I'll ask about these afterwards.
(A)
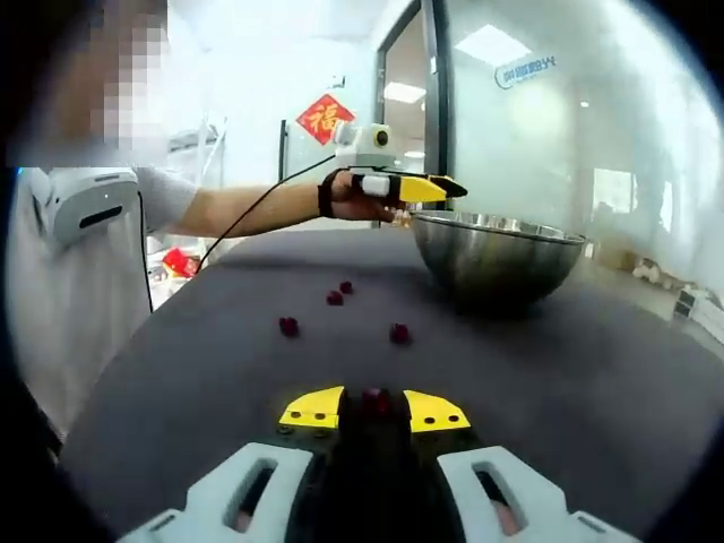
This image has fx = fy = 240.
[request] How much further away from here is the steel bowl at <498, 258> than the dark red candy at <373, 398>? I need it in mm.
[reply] With the dark red candy at <373, 398> set to zero depth, the steel bowl at <498, 258> sits at 53 millimetres.
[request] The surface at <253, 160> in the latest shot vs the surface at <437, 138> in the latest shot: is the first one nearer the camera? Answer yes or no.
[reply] No
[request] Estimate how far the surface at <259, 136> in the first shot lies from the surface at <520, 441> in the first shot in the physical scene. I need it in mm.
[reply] The distance separating the surface at <520, 441> in the first shot and the surface at <259, 136> in the first shot is roughly 2141 millimetres.
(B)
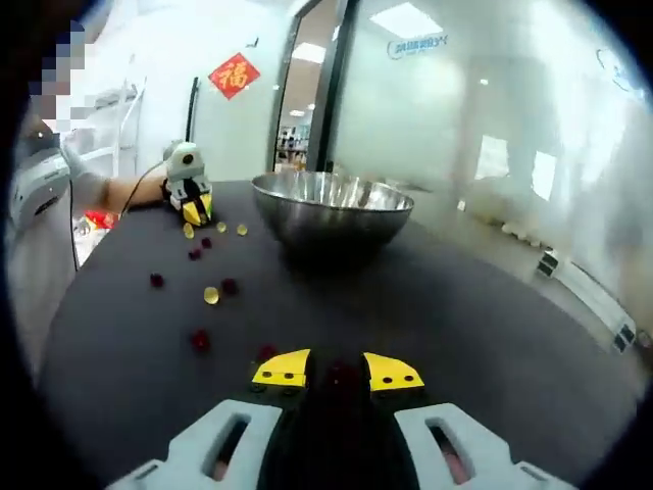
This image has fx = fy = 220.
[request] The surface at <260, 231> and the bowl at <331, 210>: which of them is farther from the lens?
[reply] Of the surface at <260, 231> and the bowl at <331, 210>, the one sitting further away is the surface at <260, 231>.
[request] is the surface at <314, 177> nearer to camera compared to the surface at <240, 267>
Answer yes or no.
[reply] No
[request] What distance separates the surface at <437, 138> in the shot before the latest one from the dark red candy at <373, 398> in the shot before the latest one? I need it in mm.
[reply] Between the surface at <437, 138> in the shot before the latest one and the dark red candy at <373, 398> in the shot before the latest one, the distance is 954 millimetres.
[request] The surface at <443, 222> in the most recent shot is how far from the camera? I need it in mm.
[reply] Along the camera's viewing axis, the surface at <443, 222> in the most recent shot is 493 millimetres out.
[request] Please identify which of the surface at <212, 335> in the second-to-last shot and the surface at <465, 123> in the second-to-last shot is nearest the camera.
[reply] The surface at <212, 335> in the second-to-last shot and the surface at <465, 123> in the second-to-last shot differ in depth, and the closer of them is the surface at <212, 335> in the second-to-last shot.
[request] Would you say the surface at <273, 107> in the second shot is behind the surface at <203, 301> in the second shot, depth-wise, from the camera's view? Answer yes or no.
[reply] Yes
